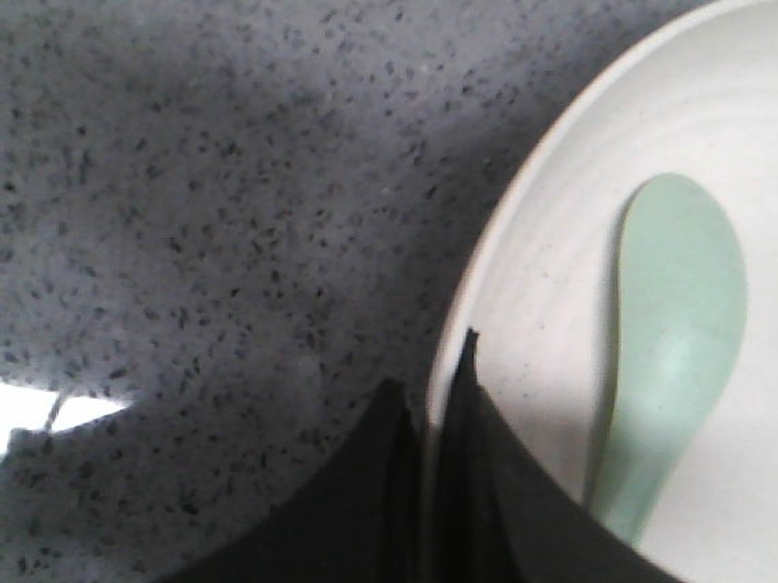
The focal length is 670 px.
What's the biggest dimension of the grey-green spoon (inches)? Tell me briefly.
The longest side of the grey-green spoon is approximately 3.2 inches.
Tell me how far into the scene the grey-green spoon sits, measured from the camera. (in inches) Tell me briefly.
Seen from the camera, the grey-green spoon lies at a depth of 6.8 inches.
